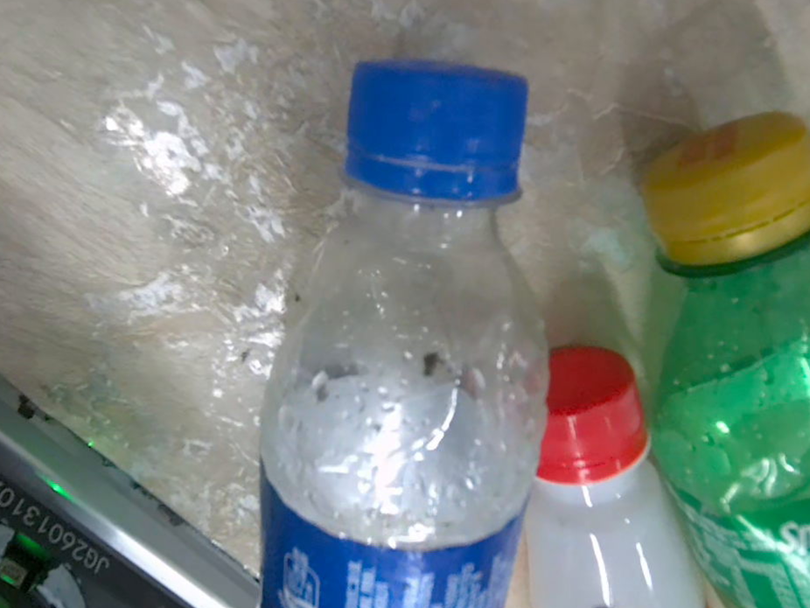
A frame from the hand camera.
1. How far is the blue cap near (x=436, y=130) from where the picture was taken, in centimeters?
~9.1 centimeters
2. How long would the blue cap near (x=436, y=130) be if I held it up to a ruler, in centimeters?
~2.9 centimeters
